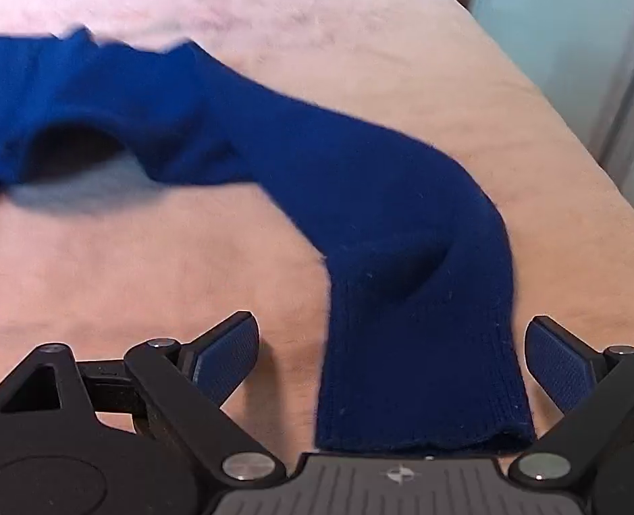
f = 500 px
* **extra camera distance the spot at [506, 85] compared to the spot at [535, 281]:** 11.8 centimeters
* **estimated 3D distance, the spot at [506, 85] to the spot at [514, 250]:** 15.6 centimeters
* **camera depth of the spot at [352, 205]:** 17.4 centimeters
